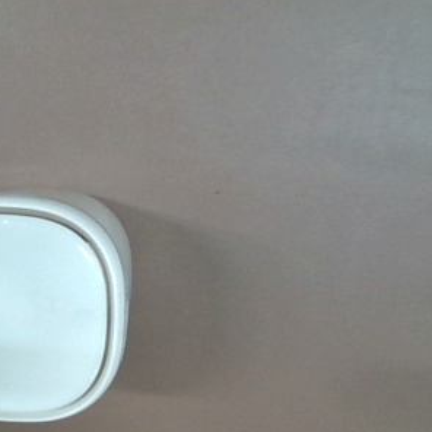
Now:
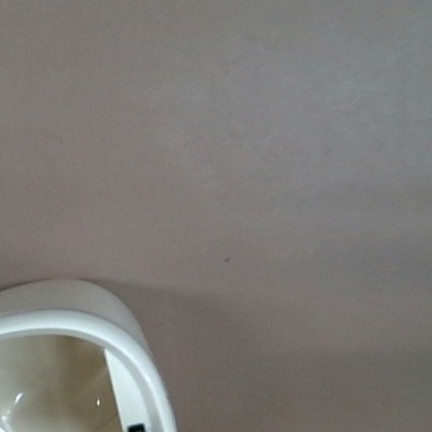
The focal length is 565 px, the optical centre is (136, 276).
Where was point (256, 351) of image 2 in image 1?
[233, 277]
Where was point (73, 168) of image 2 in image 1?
[95, 94]
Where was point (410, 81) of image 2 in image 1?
[406, 51]
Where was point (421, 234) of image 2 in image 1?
[397, 194]
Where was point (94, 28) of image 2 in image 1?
out of view
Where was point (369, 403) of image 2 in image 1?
[329, 341]
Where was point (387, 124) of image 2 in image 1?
[379, 89]
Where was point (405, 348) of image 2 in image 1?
[368, 296]
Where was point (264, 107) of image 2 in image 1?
[269, 60]
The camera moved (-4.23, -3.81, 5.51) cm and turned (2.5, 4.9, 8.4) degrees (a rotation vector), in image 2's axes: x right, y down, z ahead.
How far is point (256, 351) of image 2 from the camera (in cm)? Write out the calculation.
Same point in image 1: (233, 277)
Lens distortion: small
With the camera's turn undone = (233, 277) rotated by (-2.5, -4.9, -8.4) degrees = (185, 291)
Disparity in x = 185 - 256 = -71 px
Pixels from centre = 185 - 136 = 49 px
Depth = (focal length * move right - pixels from centre * move ahead) / disparity = (565 * (-4.23) - 49 * 5.51) / (-71) = (-2389.95 - 269.99) / (-71) = -2659.94 / (-71) = 37.5 cm
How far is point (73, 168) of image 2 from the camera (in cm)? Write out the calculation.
Same point in image 1: (95, 94)
Lens distortion: small
With the camera's turn undone = (95, 94) rotated by (-2.5, -4.9, -8.4) degrees = (23, 130)
Disparity in x = 23 - 73 = -50 px
Pixels from centre = 23 - 136 = -113 px
Depth = (focal length * move right - pixels from centre * move ahead) / disparity = (565 * (-4.23) - (-113) * 5.51) / (-50) = (-2389.95 - (-622.63)) / (-50) = -1767.32 / (-50) = 35.3 cm
